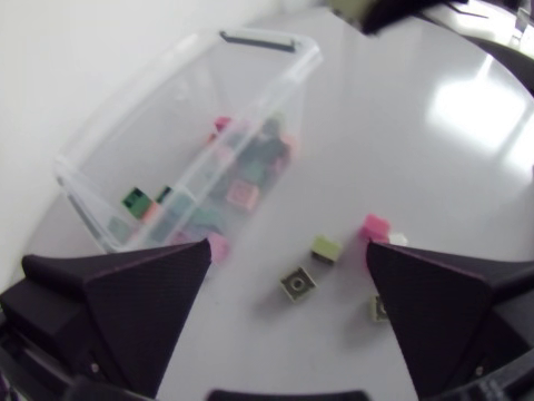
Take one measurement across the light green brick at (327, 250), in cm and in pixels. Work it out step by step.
Physical span: about 3.1 cm
Endpoints: (312, 243), (337, 255)
Apparent span = sqrt((337 - 312)^2 + (255 - 243)^2) = 28 px
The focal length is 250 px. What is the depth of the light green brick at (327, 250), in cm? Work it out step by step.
Distance = focal length * physical span / apparent span = 250 * 3.1 / 28 = 27.7 cm
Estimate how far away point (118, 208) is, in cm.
28.1
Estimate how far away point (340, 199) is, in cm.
33.9
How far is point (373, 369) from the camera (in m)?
0.216
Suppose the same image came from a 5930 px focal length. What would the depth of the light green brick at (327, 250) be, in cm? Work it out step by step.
Distance = focal length * physical span / apparent span = 5930 * 3.1 / 28 = 656.5 cm
